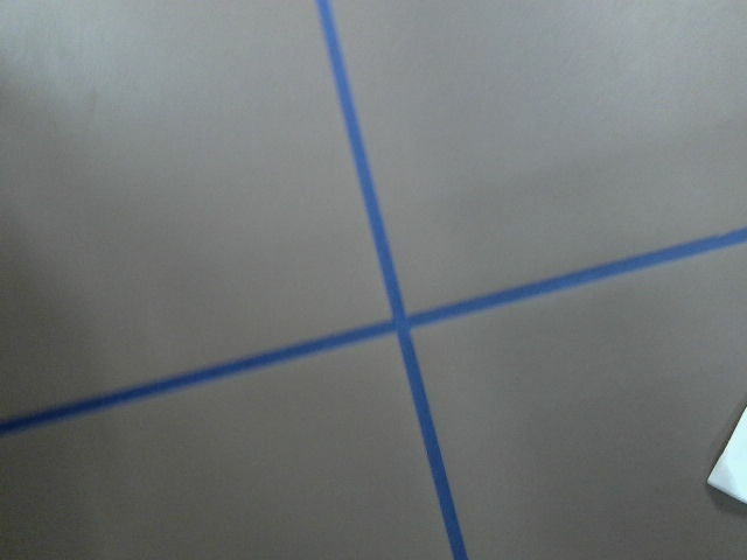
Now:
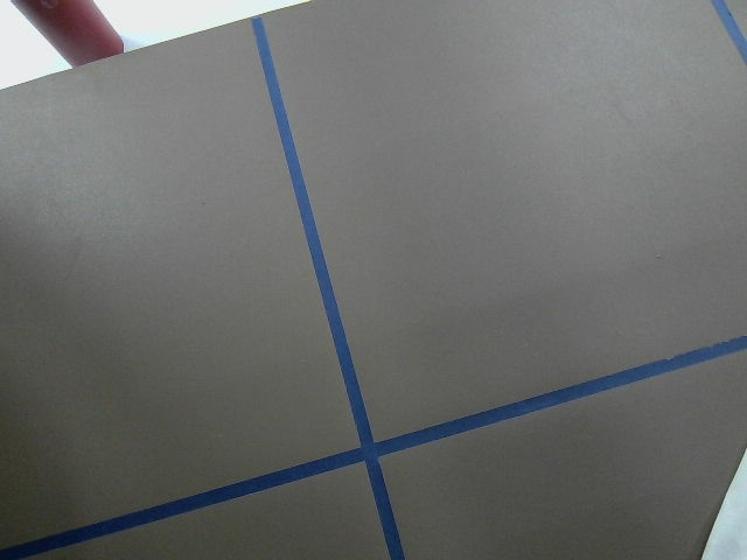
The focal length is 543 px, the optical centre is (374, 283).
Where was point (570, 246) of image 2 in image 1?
[628, 114]
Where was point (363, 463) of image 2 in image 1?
[394, 336]
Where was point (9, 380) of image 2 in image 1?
[31, 241]
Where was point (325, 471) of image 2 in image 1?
[355, 341]
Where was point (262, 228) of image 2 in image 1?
[290, 84]
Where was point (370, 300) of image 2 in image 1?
[406, 167]
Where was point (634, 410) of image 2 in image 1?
[679, 290]
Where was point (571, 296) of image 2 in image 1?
[624, 169]
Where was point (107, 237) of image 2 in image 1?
[123, 91]
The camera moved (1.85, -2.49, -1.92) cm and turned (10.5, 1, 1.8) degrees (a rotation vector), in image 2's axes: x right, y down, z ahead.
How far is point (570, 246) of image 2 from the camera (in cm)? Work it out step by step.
Match in image 1: (628, 114)
Lens distortion: small
With the camera's turn undone = (628, 114) rotated by (-10.5, -1, -1.8) degrees = (603, 212)
Disparity in y = 212 − 246 = -34 px
Pixels from centre = 212 − 283 = -71 px
Depth = (focal length × move down − pixels from centre × move ahead) / disparity = (543 × (-2.49) − (-71) × (-1.92)) / (-34) = (-1352.07 − 136.32) / (-34) = -1488.39 / (-34) = 43.8 cm
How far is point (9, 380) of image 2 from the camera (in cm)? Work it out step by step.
Match in image 1: (31, 241)
Lens distortion: small
With the camera's turn undone = (31, 241) rotated by (-10.5, -1, -1.8) degrees = (16, 352)
Disparity in y = 352 − 380 = -28 px
Pixels from centre = 352 − 283 = 69 px
Depth = (focal length × move down − pixels from centre × move ahead) / disparity = (543 × (-2.49) − 69 × (-1.92)) / (-28) = (-1352.07 − (-132.48)) / (-28) = -1219.59 / (-28) = 43.6 cm
